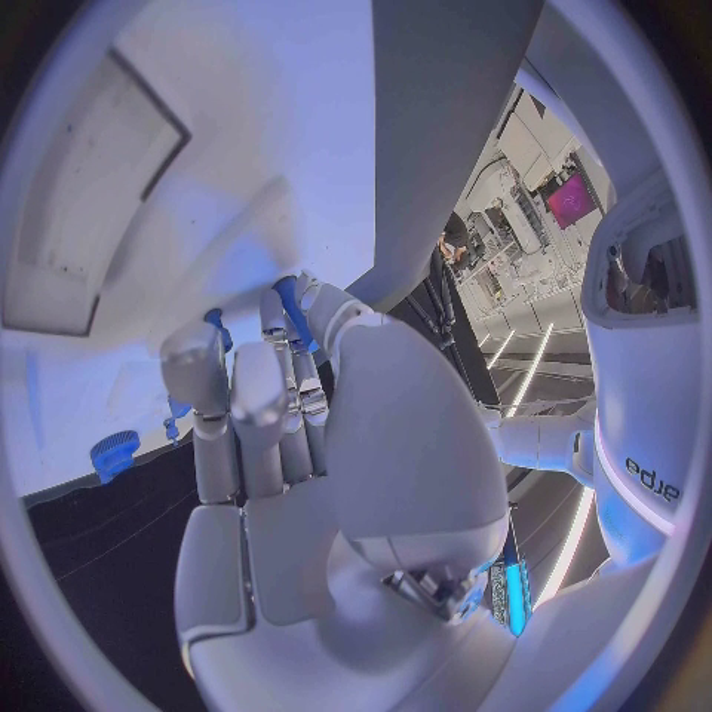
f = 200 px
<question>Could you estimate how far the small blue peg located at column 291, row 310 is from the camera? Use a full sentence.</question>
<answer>Seen from the camera, the small blue peg located at column 291, row 310 lies at a depth of 4.8 inches.</answer>
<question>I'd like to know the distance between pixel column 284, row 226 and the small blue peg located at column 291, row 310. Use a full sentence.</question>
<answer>The vector from pixel column 284, row 226 to the small blue peg located at column 291, row 310 has a length of 1.7 inches.</answer>
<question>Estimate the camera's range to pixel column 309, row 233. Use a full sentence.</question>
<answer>Pixel column 309, row 233 lies at roughly 4.4 inches from the camera.</answer>
